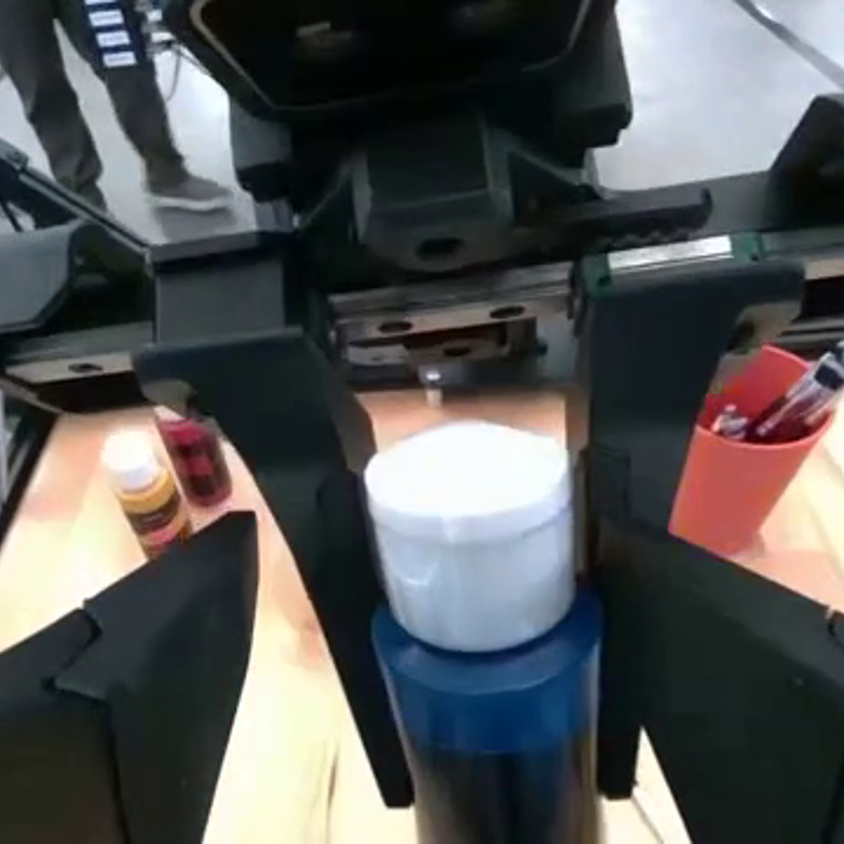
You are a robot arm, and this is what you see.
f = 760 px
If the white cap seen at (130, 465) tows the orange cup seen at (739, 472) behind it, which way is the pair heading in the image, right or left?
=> left
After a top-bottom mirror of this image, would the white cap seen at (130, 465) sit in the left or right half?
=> left
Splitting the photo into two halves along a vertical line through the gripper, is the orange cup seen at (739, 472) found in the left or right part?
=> right
